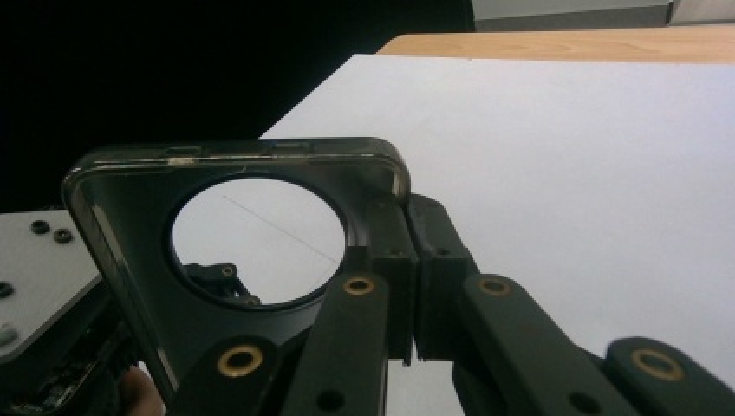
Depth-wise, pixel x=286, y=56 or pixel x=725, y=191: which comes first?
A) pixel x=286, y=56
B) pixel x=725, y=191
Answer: B
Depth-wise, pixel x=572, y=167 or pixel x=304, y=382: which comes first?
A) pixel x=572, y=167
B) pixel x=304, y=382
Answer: B
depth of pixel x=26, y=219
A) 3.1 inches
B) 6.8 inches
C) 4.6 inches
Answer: C
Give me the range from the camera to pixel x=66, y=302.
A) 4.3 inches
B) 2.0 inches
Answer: A
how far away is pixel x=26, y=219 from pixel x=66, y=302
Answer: 1.3 inches
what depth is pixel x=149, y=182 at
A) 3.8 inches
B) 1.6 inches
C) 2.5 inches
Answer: A
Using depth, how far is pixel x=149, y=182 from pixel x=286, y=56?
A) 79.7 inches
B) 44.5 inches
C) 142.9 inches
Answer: B
